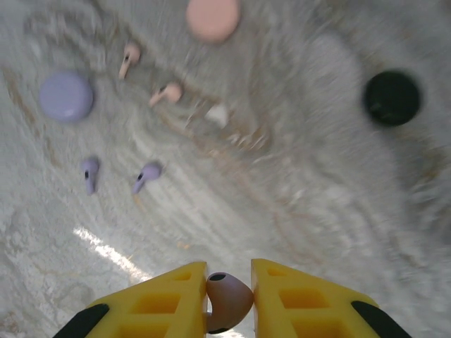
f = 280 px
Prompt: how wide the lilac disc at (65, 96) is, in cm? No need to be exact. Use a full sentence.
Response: The lilac disc at (65, 96) has a width of 5 centimeters.

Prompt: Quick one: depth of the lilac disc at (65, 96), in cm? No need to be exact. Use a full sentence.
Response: Looking through the camera, the lilac disc at (65, 96) is about 25 centimeters away.

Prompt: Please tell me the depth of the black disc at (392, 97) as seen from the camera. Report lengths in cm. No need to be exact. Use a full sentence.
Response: The range from the camera to the black disc at (392, 97) is 23 centimeters.

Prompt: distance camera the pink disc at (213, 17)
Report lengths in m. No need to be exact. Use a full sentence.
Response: The distance between the lens and the pink disc at (213, 17) is 0.25 meters.

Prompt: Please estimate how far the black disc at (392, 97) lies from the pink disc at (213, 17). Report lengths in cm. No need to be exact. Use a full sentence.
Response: Going straight from the black disc at (392, 97) to the pink disc at (213, 17) covers 17 centimeters.

